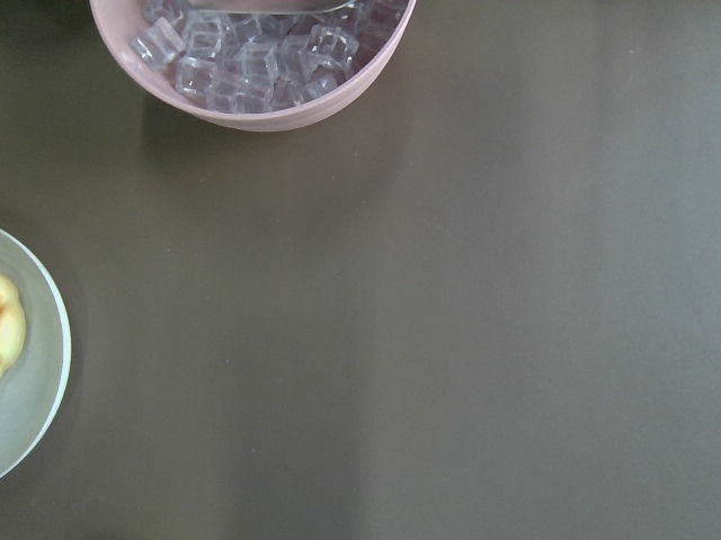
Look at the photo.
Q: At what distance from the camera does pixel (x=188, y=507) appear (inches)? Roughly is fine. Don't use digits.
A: fourteen inches
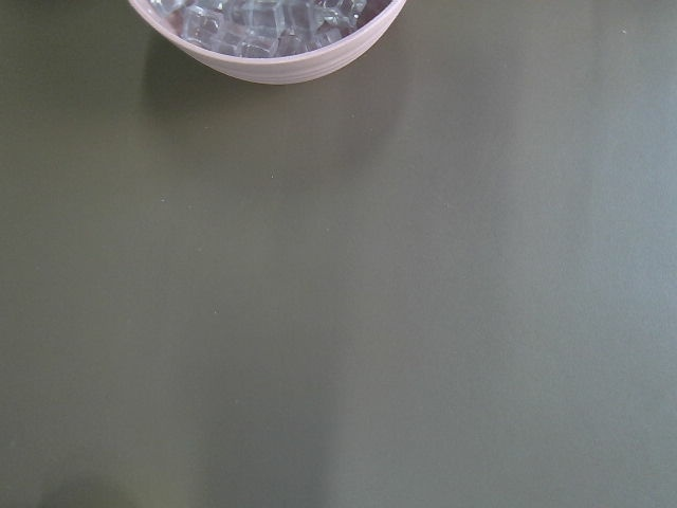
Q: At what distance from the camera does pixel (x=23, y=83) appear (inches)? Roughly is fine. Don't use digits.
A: fifteen inches
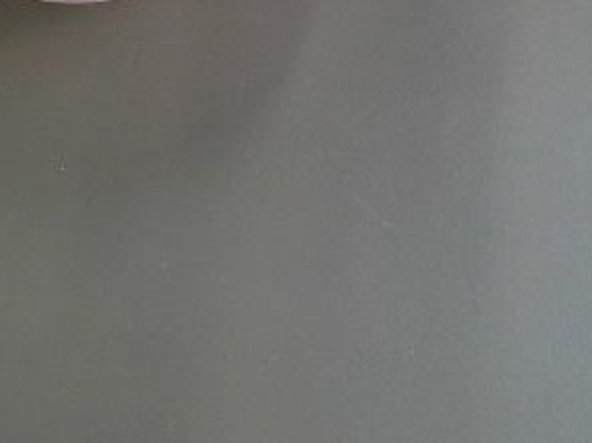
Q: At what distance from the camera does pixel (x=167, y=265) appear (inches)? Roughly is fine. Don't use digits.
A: fourteen inches
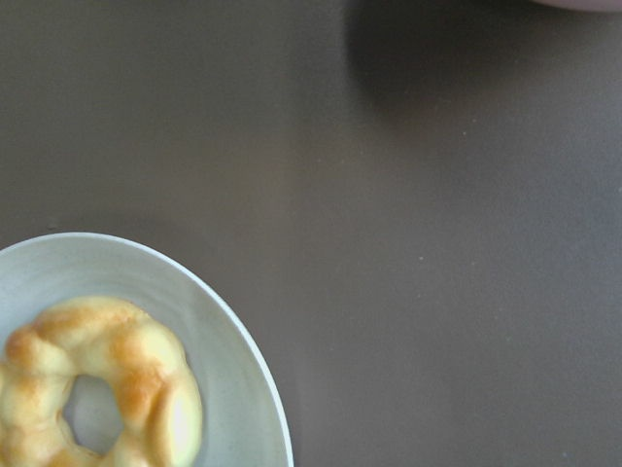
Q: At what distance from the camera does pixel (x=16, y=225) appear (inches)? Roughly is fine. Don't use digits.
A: nine inches
